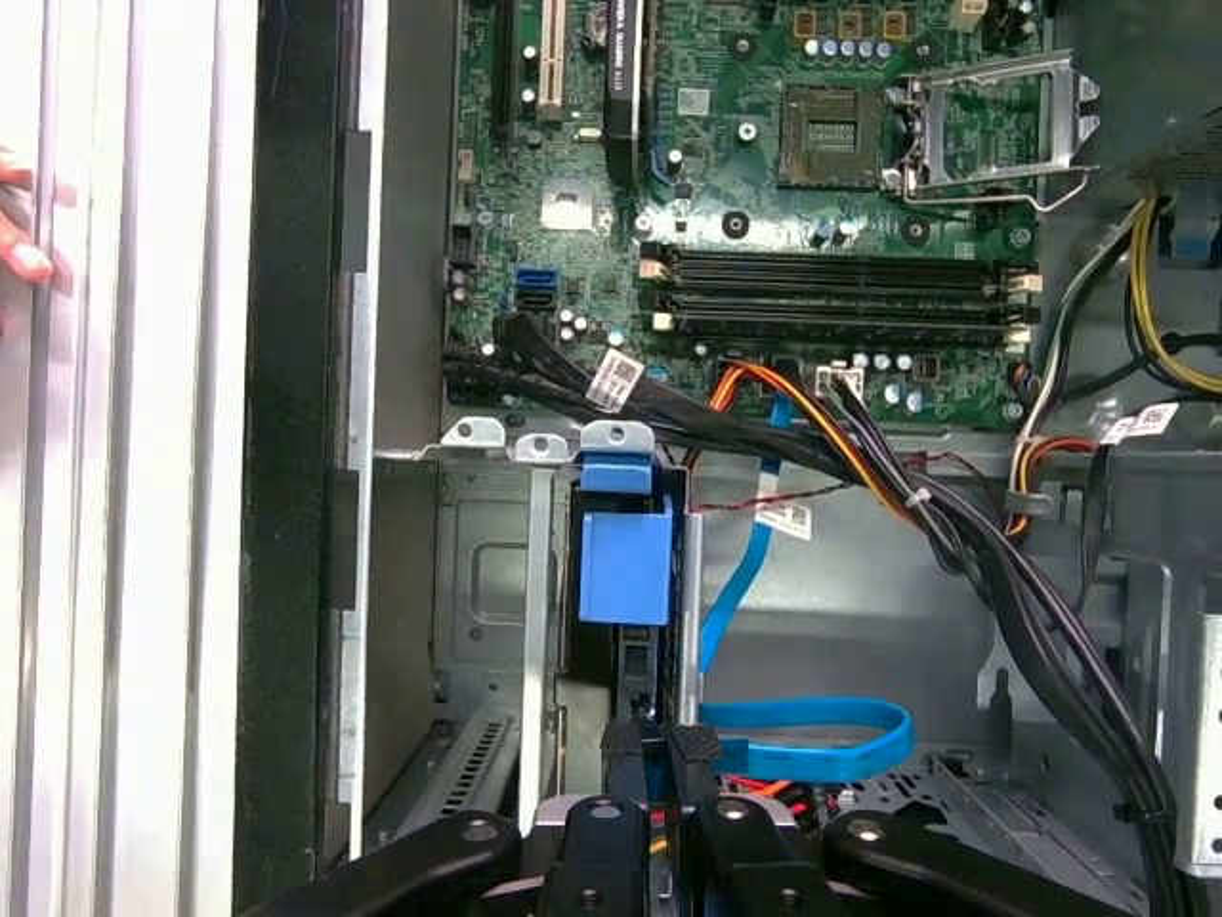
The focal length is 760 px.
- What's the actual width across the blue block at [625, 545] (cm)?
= 2.1
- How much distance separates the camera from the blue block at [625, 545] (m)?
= 0.181
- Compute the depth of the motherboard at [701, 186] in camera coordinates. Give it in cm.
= 32.0
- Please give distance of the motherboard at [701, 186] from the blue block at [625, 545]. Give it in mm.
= 199
